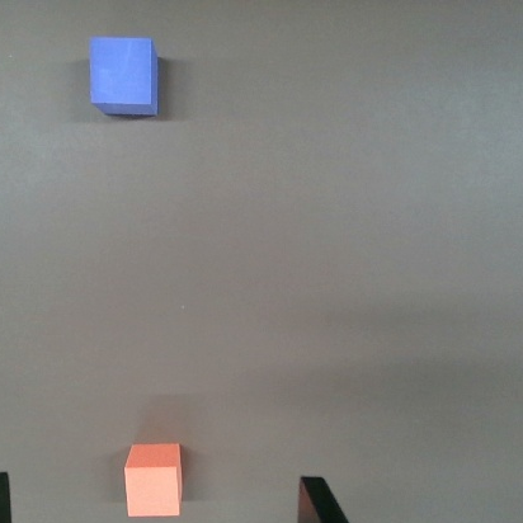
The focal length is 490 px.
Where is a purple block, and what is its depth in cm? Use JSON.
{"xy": [123, 72], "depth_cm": 46.4}
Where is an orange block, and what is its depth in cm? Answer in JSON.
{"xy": [152, 481], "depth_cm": 56.2}
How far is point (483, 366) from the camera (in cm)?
58.0
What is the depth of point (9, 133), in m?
0.54
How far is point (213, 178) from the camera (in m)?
0.55
